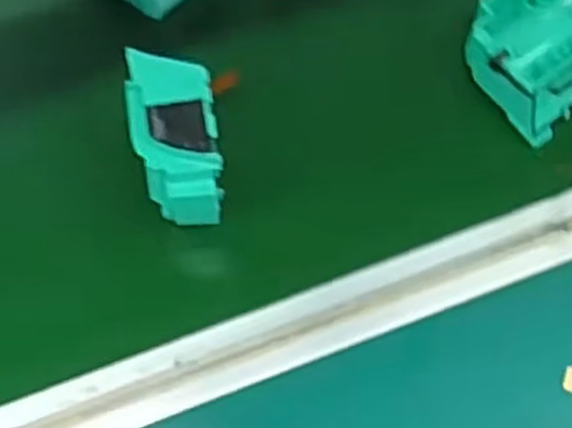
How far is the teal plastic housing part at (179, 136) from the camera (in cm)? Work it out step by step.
Edges: (162, 56), (188, 226)
Actual size ≈ 8.9 cm
Size in the image = √((188 − 162)² + (226 − 56)²) = 172 px
Focal length ≈ 840 px
Distance = focal length × actual size ÷ size in the image = 840 × 8.9 ÷ 172 = 43.5 cm
